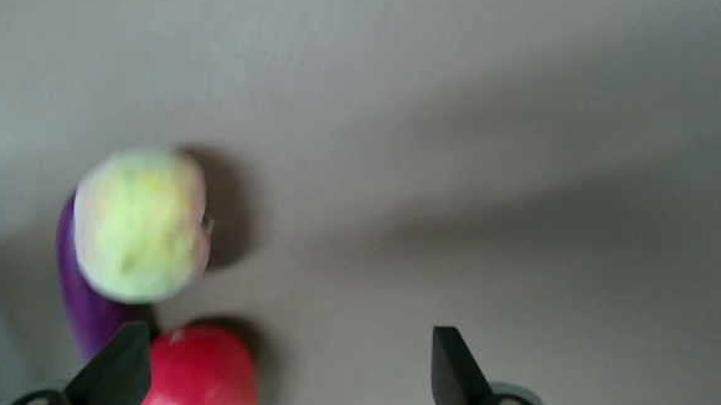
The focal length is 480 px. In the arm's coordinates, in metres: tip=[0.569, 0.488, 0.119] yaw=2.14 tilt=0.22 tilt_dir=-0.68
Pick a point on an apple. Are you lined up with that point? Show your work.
Apple: at (195, 390)
Going straight down, the gripper lands at: (351, 224)
Error right in the picture ≈ -0.074 m
Error up in the picture ≈ -0.077 m
Picture right, in the arm's axes = (cos(yaw), sin(yaw)) = (cos(2.14), sin(2.14)) = (-0.539, 0.842)
Picture up, in the arm's axes = (-sin(yaw), cos(yaw)) = (-0.842, -0.539)
Move = error right × picture right + error up × picture up = -0.074 × (-0.539, 0.842) + (-0.077) × (-0.842, -0.539) = (0.105, -0.021) m
Goal = tip + move = (0.569, 0.488) + (0.105, -0.021) = (0.674, 0.467) m
Length of the move = √(0.105² + (-0.021)²) = 0.107 m
Lined up (within 0.02 m)? 0.107 ≥ 0.02, so no
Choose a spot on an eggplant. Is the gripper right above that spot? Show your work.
Eggplant: at (81, 298)
Going straight down, the gripper lands at: (351, 224)
Error right in the picture ≈ -0.155 m
Error up in the picture ≈ -0.041 m
Picture right, in the arm's axes = (cos(yaw), sin(yaw)) = (cos(2.14), sin(2.14)) = (-0.539, 0.842)
Picture up, in the arm's axes = (-sin(yaw), cos(yaw)) = (-0.842, -0.539)
Move = error right × picture right + error up × picture up = -0.155 × (-0.539, 0.842) + (-0.041) × (-0.842, -0.539) = (0.118, -0.108) m
Goal = tip + move = (0.569, 0.488) + (0.118, -0.108) = (0.687, 0.380) m
Length of the move = √(0.118² + (-0.108)²) = 0.160 m
Lined up (within 0.02 m)? 0.160 ≥ 0.02, so no
